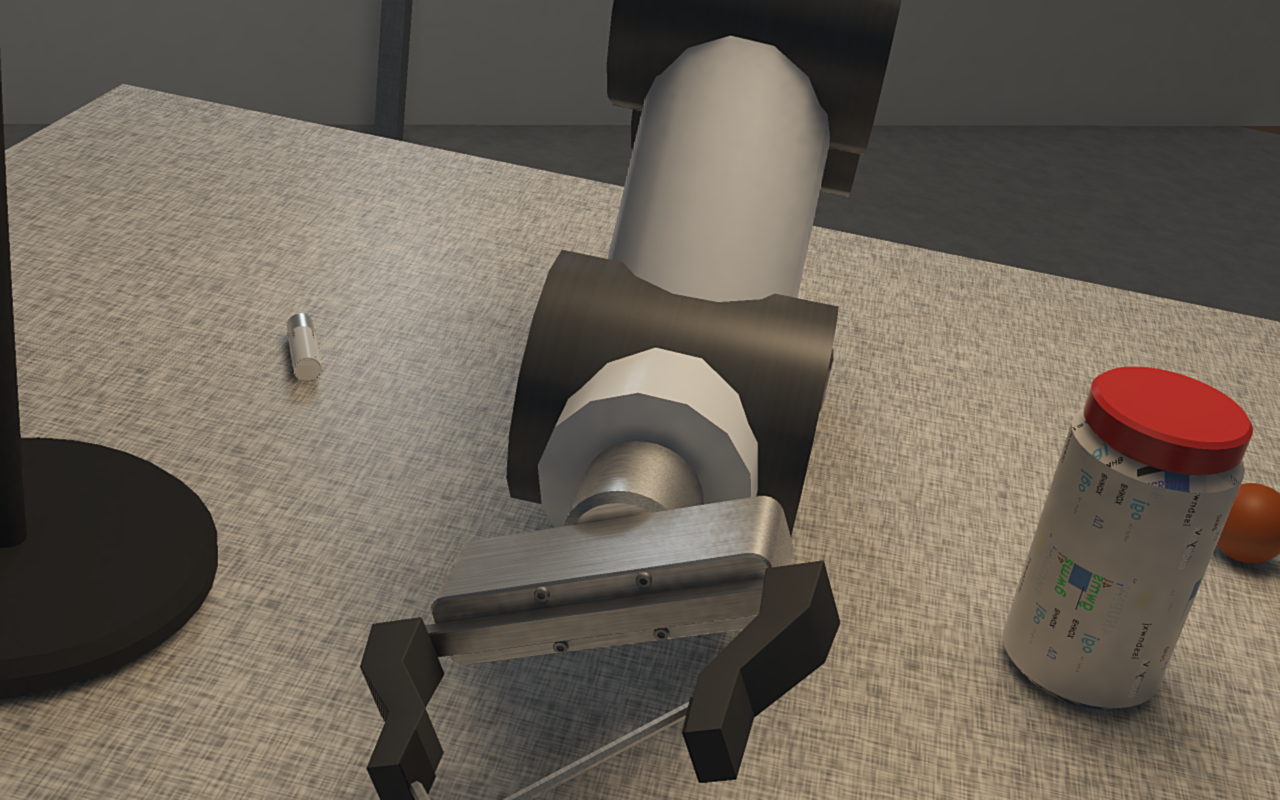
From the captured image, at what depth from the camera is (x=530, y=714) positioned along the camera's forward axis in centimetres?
58.0

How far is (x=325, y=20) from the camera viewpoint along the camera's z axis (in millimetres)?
3626

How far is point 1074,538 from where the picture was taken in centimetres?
60.2

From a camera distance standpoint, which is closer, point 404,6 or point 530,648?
point 530,648

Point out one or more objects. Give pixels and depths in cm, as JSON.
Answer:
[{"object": "battery", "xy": [303, 347], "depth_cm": 77.7}, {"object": "ball", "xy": [1252, 525], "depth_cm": 73.0}]

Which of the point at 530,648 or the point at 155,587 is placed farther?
the point at 155,587

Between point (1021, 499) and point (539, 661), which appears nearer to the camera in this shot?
point (539, 661)

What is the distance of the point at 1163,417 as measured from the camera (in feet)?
1.905

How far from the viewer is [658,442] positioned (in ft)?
1.735

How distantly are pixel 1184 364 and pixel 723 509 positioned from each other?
0.571 meters

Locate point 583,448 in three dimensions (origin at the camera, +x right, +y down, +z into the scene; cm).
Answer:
(-2.0, 1.7, 53.5)

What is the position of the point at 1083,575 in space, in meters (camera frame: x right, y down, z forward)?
(0.178, 0.071, 0.603)

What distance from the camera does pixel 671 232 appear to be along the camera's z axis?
578 mm

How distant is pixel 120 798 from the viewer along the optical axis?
51.3 cm

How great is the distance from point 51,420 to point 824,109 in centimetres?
38.9

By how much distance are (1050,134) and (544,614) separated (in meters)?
4.388

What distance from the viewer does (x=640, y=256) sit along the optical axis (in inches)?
22.86

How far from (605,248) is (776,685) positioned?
0.590 metres
